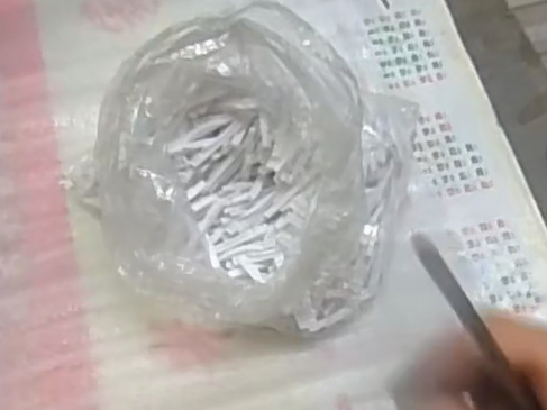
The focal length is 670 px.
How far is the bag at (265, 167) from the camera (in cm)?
36.5
